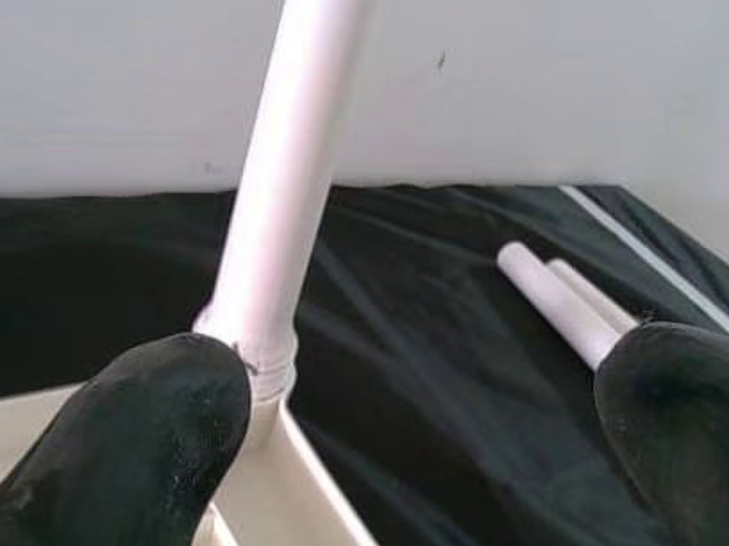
estimated depth of the spot at pixel [377, 314]	49.2cm
camera-to-mounted leg @ [295, 140] distance	25.0cm
the spot at pixel [127, 74] / the mounted leg @ [295, 140] distance	23.0cm
the spot at pixel [617, 143] distance to camera	80.8cm
the spot at pixel [193, 405] depth	8.1cm
